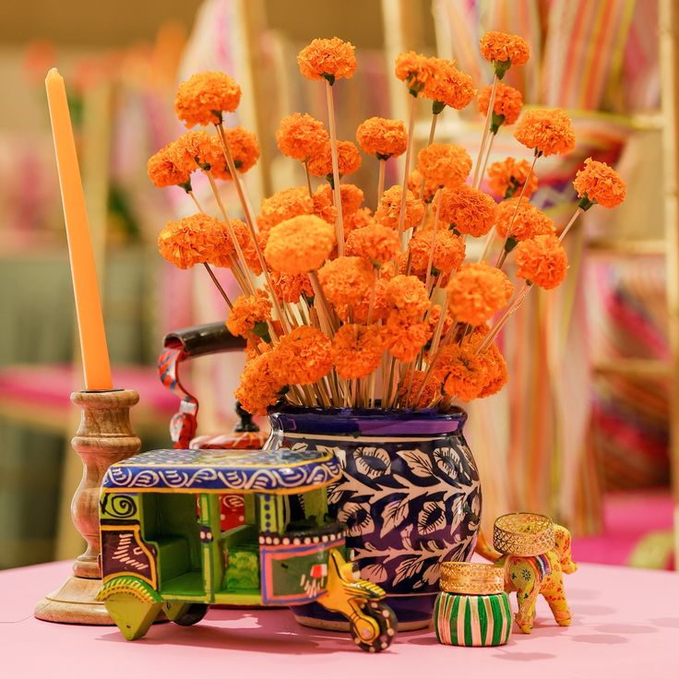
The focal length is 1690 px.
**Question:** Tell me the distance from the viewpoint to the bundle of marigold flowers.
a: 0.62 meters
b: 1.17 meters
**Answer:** b

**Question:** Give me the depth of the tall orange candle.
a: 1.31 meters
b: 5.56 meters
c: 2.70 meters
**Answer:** a

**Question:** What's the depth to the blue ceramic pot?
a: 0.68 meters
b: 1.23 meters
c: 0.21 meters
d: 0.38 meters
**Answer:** b

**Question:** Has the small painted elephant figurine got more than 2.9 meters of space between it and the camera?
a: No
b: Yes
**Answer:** a

